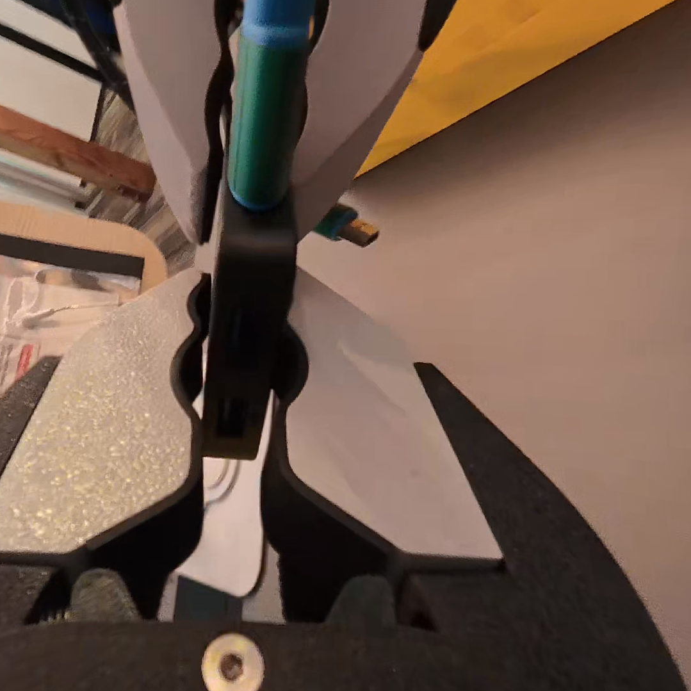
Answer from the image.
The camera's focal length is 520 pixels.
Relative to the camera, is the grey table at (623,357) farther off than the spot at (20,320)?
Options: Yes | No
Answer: No
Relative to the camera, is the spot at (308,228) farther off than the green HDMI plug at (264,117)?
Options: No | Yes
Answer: Yes
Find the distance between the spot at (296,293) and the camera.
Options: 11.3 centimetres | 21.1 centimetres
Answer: 11.3 centimetres
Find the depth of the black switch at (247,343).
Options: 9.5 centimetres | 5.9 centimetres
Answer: 9.5 centimetres
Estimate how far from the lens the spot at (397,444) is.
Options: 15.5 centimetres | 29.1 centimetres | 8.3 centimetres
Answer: 8.3 centimetres
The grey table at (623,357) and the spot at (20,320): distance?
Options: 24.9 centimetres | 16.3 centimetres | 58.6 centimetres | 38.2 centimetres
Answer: 38.2 centimetres
